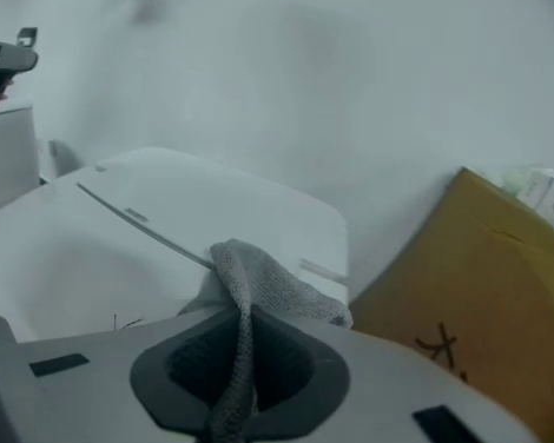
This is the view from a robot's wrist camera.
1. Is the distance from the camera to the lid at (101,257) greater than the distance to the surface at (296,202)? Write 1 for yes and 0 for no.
0
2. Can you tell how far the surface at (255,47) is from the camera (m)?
approx. 0.268 m
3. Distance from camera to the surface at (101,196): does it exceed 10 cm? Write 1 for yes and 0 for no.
1
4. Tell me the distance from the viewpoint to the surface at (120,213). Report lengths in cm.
approx. 14.6 cm
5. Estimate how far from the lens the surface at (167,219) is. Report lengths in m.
approx. 0.164 m
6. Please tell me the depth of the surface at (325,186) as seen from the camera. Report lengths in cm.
approx. 40.1 cm
